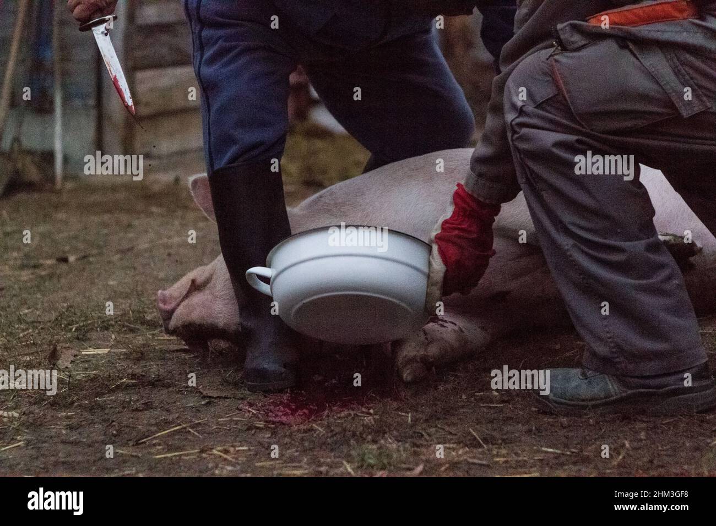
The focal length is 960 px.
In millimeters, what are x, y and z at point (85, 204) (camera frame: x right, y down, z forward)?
(-1648, -352, 5793)

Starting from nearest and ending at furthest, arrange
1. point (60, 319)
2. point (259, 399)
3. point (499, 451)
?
point (499, 451)
point (259, 399)
point (60, 319)

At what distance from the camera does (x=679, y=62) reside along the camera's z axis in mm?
2043

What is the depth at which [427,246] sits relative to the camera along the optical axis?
2.30 metres

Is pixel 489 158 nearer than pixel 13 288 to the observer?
Yes

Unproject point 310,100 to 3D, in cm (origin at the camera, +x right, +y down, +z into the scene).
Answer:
(-38, -130, 766)

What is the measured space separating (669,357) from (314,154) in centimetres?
496

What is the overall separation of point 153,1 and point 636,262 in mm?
5150

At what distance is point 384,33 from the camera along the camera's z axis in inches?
112

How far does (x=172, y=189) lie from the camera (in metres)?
6.30

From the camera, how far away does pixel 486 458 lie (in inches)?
81.0

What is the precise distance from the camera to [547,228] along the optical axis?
220cm

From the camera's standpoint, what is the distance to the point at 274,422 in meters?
2.37

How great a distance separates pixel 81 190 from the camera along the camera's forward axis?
245 inches

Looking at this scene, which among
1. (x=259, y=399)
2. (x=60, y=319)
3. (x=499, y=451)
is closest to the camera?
(x=499, y=451)

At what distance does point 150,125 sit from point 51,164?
27.7 inches

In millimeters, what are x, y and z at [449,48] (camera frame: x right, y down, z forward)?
(771, -1808, 8047)

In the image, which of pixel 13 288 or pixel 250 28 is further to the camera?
pixel 13 288

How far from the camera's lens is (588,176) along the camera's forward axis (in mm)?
2125

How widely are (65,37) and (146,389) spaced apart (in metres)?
4.33

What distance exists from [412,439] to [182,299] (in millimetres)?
1151

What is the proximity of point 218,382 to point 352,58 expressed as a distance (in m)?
1.09

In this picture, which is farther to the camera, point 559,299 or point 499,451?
point 559,299
